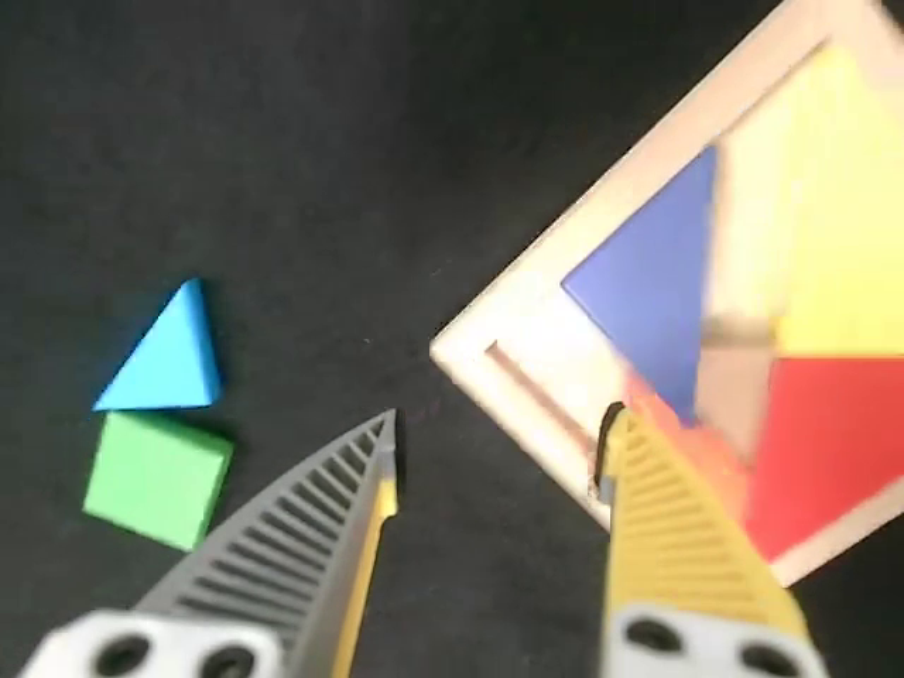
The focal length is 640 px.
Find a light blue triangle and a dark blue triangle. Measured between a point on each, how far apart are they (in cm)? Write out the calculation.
Light blue triangle: at (163, 360), depth ~ 17.1 cm
Dark blue triangle: at (657, 283), depth ~ 15.4 cm
Offset in the image plane ~ 12.7 cm
Depth offset = 17.1 - 15.4 = 1.7 cm
Distance = sqrt(offset in the image plane**2 + depth offset**2) = sqrt(12.7**2 + 1.7**2) = 12.8 cm
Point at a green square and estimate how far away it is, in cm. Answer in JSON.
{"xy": [160, 479], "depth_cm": 18.2}
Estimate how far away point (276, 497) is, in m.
0.098
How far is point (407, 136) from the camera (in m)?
0.153
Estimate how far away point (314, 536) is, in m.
0.091
